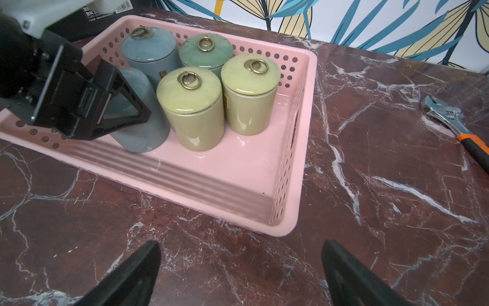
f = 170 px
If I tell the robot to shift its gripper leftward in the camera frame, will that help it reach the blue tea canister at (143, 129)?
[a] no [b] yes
[b]
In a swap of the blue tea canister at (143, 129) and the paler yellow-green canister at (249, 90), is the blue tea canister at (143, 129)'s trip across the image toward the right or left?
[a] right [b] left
[a]
